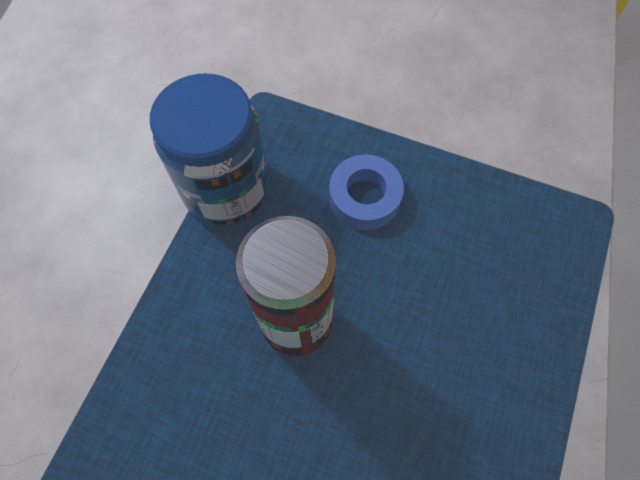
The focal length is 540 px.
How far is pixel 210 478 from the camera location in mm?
366

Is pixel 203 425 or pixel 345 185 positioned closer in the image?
pixel 203 425

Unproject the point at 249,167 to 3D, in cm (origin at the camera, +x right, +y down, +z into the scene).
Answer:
(-4.9, -5.1, 38.0)

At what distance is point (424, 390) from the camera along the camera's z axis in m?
0.388

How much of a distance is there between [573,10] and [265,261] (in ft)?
1.432

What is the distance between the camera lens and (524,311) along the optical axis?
1.345ft

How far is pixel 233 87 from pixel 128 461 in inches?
10.41

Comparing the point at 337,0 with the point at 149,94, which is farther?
the point at 337,0

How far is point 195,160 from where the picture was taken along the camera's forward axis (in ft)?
1.144

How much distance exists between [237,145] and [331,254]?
0.371 ft

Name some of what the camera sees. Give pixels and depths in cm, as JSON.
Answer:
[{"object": "jar", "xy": [211, 147], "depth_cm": 34.7}]

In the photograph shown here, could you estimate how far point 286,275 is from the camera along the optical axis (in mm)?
280

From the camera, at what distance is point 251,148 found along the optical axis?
36.9 centimetres

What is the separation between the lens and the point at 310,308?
0.945ft

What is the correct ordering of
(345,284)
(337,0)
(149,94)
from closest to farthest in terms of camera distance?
(345,284) → (149,94) → (337,0)

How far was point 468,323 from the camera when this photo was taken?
0.407 metres

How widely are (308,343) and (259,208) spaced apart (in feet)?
0.438

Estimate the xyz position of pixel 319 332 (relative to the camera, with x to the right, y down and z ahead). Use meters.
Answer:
(0.000, 0.060, 0.352)
